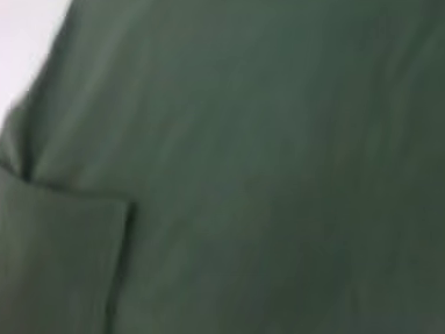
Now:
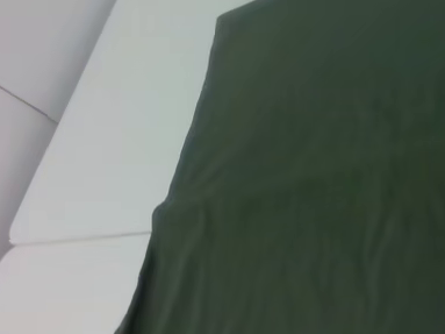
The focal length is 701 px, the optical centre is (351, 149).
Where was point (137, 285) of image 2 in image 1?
[47, 53]
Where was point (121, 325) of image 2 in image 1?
[19, 101]
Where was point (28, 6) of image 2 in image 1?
out of view
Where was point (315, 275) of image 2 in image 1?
[312, 88]
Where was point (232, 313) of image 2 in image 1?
[185, 115]
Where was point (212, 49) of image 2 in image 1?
out of view
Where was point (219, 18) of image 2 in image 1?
out of view
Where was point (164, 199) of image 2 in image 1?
out of view
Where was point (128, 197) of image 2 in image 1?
out of view
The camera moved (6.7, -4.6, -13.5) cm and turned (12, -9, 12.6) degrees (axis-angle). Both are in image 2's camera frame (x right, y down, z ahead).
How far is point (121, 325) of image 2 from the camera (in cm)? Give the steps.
Same point in image 1: (19, 101)
Lens distortion: small
Without the rotation = (19, 101) rotated by (-12, 9, -12.6) degrees = (154, 305)
Parallax in x = 154 − 121 = 33 px
Pixels from centre = 154 − 351 = -197 px
Depth = (focal length × move right − pixels from centre × move ahead) ÷ parallax = (701 × 6.7 − (-197) × (-13.5)) ÷ 33 = (4696.7 − 2659.5) ÷ 33 = 2037.2 ÷ 33 = 61.7 cm
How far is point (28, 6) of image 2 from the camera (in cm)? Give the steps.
Same point in image 1: out of view, so can't triangulate
Depth ≈ 93.6 cm
